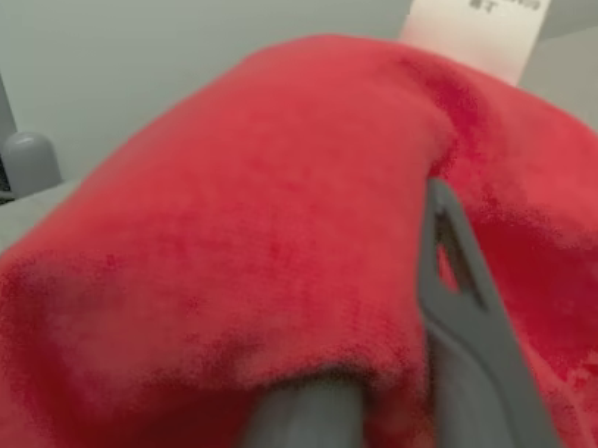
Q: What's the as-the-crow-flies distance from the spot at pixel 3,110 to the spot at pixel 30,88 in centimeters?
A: 2.7cm
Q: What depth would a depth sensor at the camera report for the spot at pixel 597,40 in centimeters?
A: 47.6cm
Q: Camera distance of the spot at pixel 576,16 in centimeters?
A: 87.2cm
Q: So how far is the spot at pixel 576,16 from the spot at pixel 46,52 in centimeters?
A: 63.4cm
